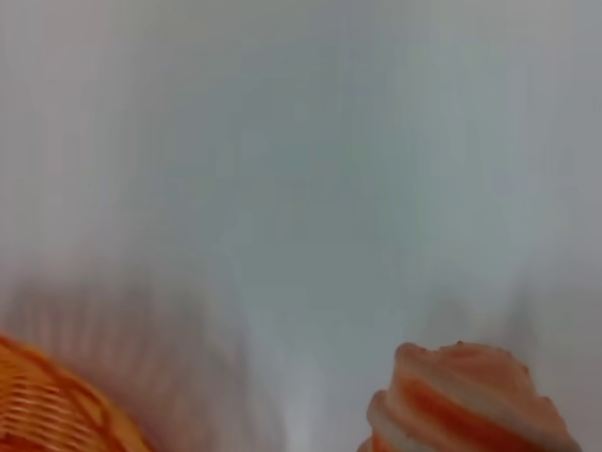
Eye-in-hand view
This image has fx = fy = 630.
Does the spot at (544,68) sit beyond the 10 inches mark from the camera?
no

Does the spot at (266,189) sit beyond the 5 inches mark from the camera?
yes

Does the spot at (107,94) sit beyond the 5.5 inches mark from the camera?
yes

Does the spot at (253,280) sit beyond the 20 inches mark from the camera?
no

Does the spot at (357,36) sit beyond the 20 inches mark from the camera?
no

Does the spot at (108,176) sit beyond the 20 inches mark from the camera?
no

